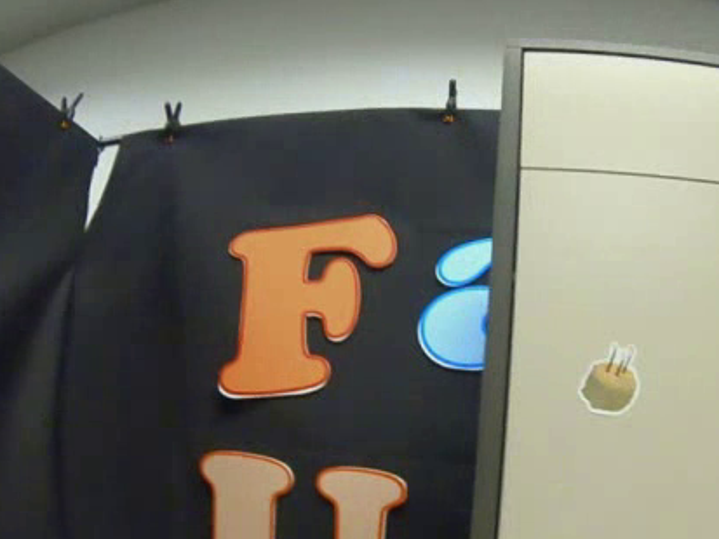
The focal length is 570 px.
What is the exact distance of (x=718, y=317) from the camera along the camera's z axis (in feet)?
1.116

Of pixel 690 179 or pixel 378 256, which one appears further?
pixel 378 256

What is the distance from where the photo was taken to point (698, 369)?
0.330m

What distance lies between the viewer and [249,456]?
0.788 meters

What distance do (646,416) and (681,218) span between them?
0.176m

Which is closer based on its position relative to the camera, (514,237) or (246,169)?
(514,237)

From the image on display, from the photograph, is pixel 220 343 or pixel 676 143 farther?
pixel 220 343

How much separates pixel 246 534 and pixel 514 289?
631 millimetres

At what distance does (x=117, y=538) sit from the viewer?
75.8cm

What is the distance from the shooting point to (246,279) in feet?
3.039

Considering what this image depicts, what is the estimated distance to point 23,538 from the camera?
25.99 inches

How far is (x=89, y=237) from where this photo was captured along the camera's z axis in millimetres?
993

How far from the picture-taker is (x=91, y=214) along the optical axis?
103.9cm

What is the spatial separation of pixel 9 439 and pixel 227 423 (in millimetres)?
372

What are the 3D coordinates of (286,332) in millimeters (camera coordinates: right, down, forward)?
(-116, 110, 868)

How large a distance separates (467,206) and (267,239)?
34.5 centimetres

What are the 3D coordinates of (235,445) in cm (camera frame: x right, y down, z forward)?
(-20.2, 30.1, 81.7)

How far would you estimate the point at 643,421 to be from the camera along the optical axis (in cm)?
32.8

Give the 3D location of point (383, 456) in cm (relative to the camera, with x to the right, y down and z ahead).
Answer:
(3.0, 30.1, 75.1)

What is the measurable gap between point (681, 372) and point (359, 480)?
526mm

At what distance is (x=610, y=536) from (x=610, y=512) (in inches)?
0.79
